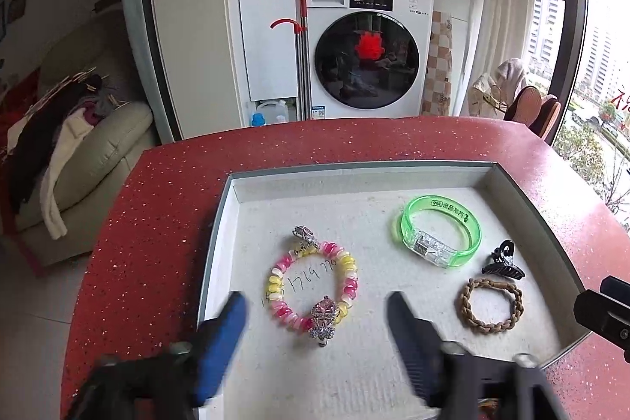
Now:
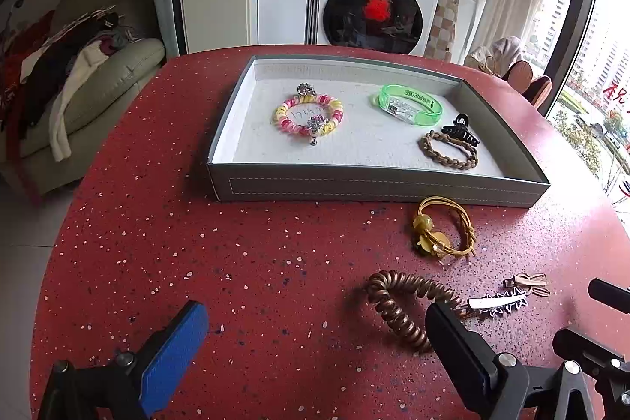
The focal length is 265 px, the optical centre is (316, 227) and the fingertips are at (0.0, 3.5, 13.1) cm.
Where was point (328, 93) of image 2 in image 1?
[335, 232]
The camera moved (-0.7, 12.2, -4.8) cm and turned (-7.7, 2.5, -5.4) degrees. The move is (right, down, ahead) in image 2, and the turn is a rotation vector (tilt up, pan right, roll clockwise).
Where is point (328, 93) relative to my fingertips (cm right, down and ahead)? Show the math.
Same point in image 1: (335, 232)
Lens distortion: too large to triangulate
Depth by eye ≈ 27.5 cm
Right of the camera ≈ 1.4 cm
Down from the camera ≈ -15.4 cm
From the fingertips = (right, down, depth) − fingertips = (1.4, -15.4, 27.5) − (0.0, 3.5, 13.1) = (1.4, -18.9, 14.4) cm
Between the fingers? no
